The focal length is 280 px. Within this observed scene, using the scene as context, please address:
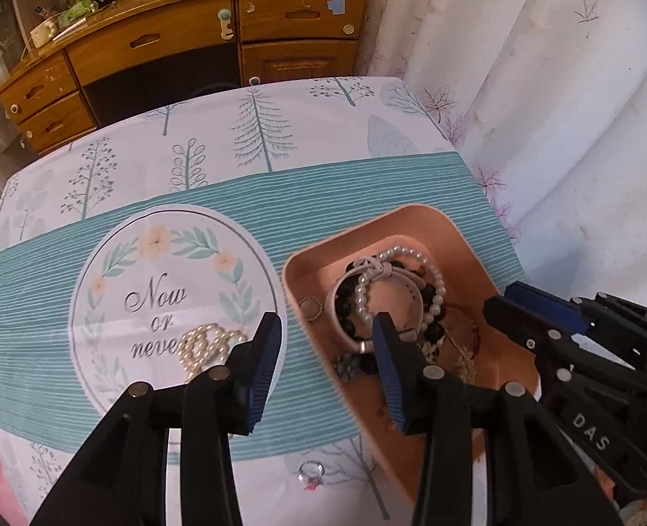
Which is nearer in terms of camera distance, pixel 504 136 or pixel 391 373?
pixel 391 373

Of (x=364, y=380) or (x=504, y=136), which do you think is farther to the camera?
(x=504, y=136)

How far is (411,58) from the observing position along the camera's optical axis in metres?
0.429

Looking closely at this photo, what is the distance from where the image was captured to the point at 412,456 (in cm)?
16.4

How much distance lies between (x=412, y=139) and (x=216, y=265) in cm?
24.5

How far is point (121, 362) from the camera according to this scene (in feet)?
0.558

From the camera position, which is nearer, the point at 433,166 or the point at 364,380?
the point at 364,380

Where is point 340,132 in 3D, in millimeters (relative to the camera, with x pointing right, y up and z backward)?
(18, 139, -277)

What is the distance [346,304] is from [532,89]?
37.2 centimetres

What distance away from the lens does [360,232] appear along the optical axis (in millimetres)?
190

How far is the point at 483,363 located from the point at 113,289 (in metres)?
0.316

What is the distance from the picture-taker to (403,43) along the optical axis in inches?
19.14

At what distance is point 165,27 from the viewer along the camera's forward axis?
42.2cm

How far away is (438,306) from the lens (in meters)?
0.182

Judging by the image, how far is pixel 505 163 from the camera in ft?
1.254

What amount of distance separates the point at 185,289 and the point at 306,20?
2.359 ft

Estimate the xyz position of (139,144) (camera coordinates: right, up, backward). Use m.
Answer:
(-0.212, 0.131, -0.250)
